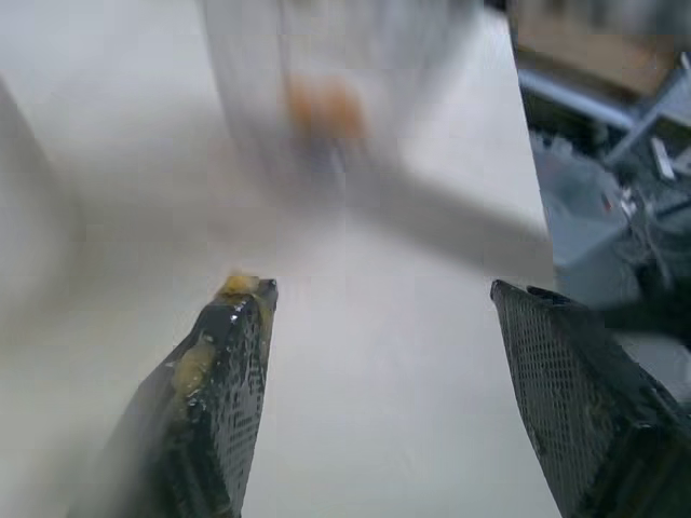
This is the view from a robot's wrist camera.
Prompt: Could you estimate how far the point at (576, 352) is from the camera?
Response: Approx. 2.7 in.

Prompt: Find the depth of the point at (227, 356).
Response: Approx. 2.6 in.

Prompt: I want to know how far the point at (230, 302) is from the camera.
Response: Approx. 3.2 in.

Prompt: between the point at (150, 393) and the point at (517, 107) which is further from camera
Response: The point at (517, 107).

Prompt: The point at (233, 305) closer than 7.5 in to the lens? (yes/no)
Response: Yes.

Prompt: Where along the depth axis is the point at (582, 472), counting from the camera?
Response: Approx. 2.6 in.

